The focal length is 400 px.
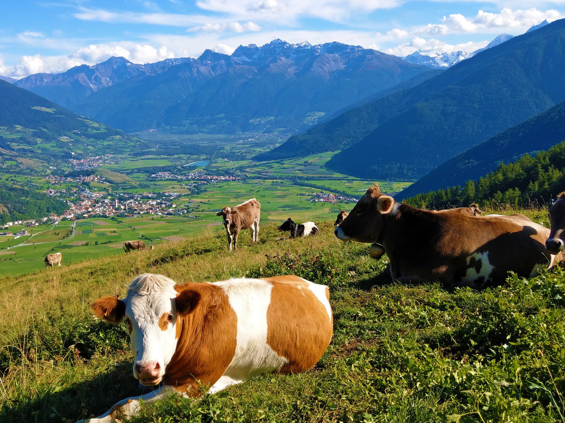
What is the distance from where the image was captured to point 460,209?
9563 millimetres

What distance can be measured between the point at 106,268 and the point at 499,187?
4995cm

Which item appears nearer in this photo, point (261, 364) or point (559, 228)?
point (261, 364)

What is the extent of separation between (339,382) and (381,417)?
1.14 m

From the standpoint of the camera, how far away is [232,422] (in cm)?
402

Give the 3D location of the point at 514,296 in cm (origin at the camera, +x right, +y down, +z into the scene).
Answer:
(360, 133, 646)

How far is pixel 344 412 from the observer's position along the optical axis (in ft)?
14.4

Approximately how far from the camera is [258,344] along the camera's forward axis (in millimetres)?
5436

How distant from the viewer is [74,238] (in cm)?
7607

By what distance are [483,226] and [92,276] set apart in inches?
600

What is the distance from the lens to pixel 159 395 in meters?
4.81

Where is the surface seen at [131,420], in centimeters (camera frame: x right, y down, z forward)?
(-170, 235, 439)

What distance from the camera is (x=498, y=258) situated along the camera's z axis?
8.01m

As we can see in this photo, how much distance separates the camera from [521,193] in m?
46.9

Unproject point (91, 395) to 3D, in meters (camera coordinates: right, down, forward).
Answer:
(-2.76, 2.65, 5.59)

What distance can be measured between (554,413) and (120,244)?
67.4 metres

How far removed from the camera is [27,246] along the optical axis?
74.0 m

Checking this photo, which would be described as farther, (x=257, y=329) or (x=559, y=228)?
(x=559, y=228)

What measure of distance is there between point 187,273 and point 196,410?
8.97 m

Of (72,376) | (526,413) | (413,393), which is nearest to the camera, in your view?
(526,413)

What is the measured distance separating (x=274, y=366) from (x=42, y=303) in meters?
8.31

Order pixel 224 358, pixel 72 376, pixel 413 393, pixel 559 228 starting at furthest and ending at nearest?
pixel 559 228, pixel 72 376, pixel 224 358, pixel 413 393

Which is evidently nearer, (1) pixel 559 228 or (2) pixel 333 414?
(2) pixel 333 414
